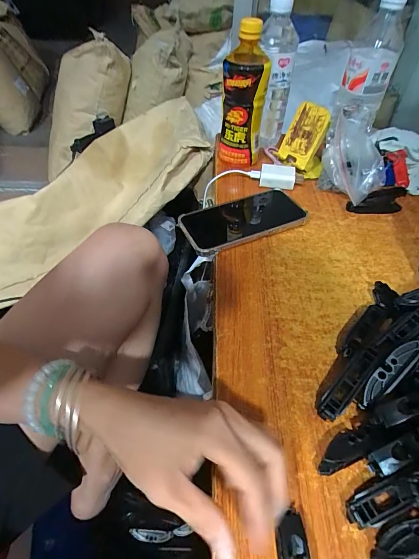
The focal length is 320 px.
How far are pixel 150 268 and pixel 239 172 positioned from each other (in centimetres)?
25.6

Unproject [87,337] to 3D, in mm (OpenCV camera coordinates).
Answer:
(-129, 61, 340)

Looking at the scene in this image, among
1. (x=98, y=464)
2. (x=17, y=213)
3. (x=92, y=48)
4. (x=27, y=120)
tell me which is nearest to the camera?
(x=98, y=464)

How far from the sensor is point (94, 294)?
0.349 m

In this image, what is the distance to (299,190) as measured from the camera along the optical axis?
51.1cm

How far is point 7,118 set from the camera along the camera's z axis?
5.901 ft

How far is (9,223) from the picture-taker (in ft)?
2.339

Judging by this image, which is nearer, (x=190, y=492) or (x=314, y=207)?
(x=190, y=492)

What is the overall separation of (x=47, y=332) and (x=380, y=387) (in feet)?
1.061

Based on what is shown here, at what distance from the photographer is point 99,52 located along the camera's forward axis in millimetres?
1112

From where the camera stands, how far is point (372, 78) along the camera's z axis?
18.62 inches

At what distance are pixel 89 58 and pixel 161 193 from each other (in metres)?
0.865

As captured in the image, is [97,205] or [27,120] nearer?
[97,205]

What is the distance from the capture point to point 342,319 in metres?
0.346

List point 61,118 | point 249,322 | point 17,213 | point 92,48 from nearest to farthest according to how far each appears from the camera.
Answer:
point 249,322 < point 17,213 < point 92,48 < point 61,118

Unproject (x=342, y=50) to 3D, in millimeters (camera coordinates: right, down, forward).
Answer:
(361, -618, 875)

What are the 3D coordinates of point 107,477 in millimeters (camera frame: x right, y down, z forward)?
(-138, 268, 438)

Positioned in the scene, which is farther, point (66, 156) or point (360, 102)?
point (66, 156)

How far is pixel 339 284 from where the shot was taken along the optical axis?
0.378 m

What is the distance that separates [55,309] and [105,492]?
0.938ft

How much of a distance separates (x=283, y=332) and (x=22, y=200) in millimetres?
645

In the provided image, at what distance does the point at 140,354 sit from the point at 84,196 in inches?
19.61

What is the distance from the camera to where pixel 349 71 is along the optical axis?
0.492 metres
